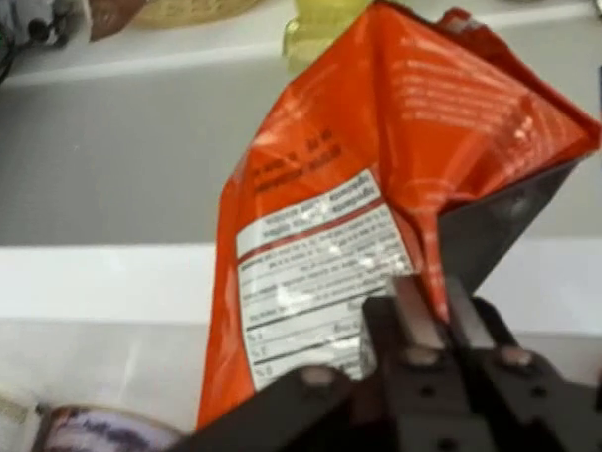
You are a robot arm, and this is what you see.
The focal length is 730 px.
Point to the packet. (315, 217)
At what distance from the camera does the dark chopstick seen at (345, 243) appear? dark chopstick not found
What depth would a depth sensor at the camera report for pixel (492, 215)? approx. 6.6 inches
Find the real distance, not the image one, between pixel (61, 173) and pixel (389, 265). approx. 24.3 inches
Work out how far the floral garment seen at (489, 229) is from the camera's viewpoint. floral garment not visible
